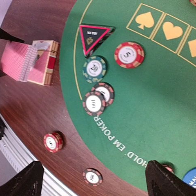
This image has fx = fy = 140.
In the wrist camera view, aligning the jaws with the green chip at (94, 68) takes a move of 0.2 cm right and 4.1 cm up.
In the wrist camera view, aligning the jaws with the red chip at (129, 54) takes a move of 5.2 cm right and 6.7 cm up.
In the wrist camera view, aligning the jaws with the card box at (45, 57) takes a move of 9.4 cm left and 5.7 cm up.
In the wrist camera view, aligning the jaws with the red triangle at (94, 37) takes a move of 0.2 cm right and 9.2 cm up.
